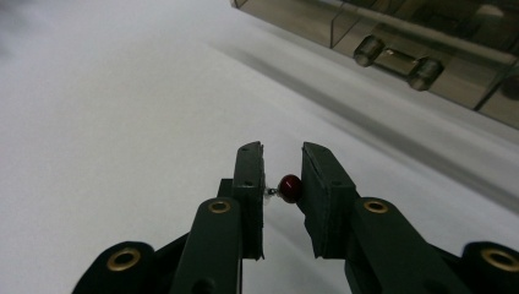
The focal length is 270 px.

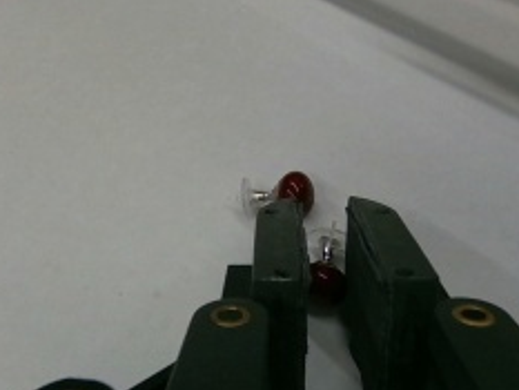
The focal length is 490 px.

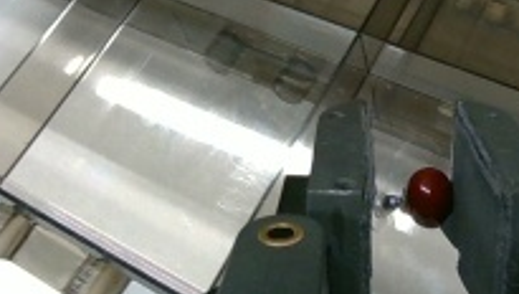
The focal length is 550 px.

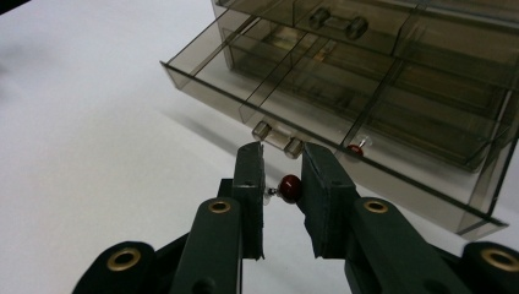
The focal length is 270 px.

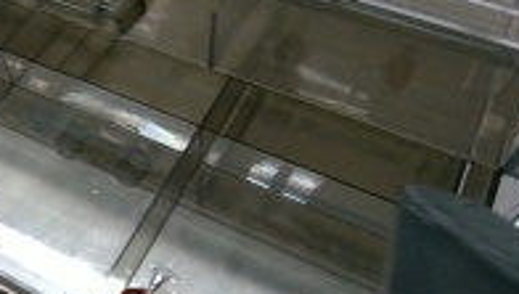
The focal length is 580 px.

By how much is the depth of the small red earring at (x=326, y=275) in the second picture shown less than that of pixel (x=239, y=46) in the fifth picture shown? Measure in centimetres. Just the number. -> 5.3
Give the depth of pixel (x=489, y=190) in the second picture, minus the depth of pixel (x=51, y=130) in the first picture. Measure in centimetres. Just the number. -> -7.4
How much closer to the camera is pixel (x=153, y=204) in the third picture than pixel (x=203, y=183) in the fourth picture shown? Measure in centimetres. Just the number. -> 3.2
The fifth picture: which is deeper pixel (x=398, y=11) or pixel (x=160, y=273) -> pixel (x=160, y=273)
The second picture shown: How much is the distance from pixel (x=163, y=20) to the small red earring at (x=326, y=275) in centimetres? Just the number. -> 11.7
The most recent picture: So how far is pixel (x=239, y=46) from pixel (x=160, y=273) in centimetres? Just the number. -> 8.8
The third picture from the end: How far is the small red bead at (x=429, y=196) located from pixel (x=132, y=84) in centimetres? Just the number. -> 13.3
